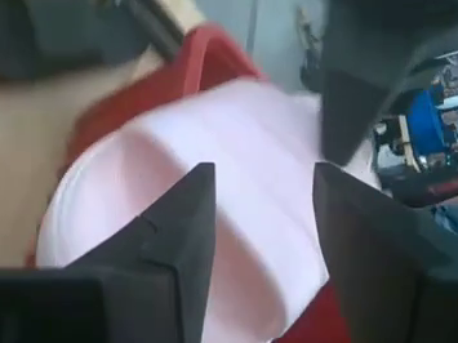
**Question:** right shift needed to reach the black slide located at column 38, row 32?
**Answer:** No.

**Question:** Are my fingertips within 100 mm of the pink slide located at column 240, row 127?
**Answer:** Yes.

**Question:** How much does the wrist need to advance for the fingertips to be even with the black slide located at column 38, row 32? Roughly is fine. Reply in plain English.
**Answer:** The axial distance from the jaws to the black slide located at column 38, row 32 is 33 cm.

